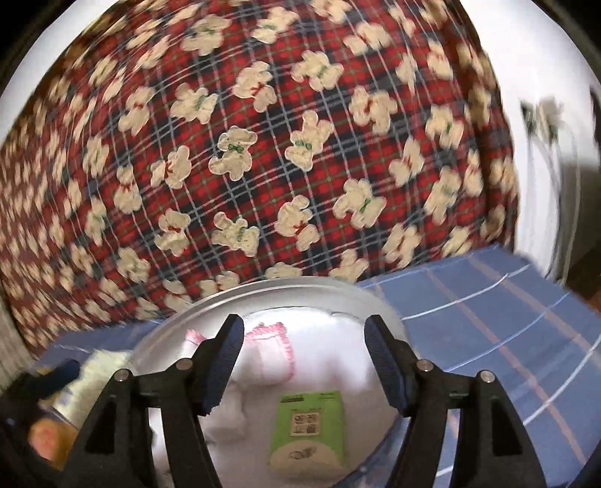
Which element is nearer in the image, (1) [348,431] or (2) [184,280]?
(1) [348,431]

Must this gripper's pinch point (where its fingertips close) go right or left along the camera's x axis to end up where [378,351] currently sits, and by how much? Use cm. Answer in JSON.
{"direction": "right", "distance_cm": 3.3}

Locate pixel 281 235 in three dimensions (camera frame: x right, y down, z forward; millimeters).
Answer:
(-32, -34, 336)

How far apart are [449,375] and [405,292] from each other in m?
0.26

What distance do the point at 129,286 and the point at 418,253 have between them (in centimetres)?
51.5

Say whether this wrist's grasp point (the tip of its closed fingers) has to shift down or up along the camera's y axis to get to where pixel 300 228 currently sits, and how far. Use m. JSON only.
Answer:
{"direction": "up", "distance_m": 0.081}

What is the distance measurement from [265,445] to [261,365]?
0.240 feet

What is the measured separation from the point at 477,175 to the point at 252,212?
15.18 inches

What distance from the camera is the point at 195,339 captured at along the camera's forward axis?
6.68 inches

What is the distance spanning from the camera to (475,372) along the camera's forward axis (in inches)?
5.84

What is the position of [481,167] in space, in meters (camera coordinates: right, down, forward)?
(0.316, -0.161, 0.295)

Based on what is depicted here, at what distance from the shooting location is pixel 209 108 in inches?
9.84

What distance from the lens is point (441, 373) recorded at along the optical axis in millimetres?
66

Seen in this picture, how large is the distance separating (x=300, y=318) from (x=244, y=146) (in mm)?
240

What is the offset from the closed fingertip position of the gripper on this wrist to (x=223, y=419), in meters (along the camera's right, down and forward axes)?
(-0.066, 0.094, 0.016)

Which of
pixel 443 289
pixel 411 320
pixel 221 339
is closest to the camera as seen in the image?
pixel 221 339

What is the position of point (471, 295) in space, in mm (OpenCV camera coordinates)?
(226, 49, 247)

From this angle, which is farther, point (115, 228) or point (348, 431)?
point (115, 228)

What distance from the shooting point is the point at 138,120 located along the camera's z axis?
230mm

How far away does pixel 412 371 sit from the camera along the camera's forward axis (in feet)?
0.23

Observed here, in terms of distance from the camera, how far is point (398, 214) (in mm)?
321

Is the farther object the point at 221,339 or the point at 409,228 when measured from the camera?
the point at 409,228

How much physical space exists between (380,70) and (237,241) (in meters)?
0.34

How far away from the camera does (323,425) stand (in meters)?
0.12

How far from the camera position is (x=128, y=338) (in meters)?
0.33

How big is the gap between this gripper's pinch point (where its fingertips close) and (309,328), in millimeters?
143

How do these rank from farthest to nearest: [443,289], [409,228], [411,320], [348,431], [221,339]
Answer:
[409,228]
[443,289]
[411,320]
[348,431]
[221,339]
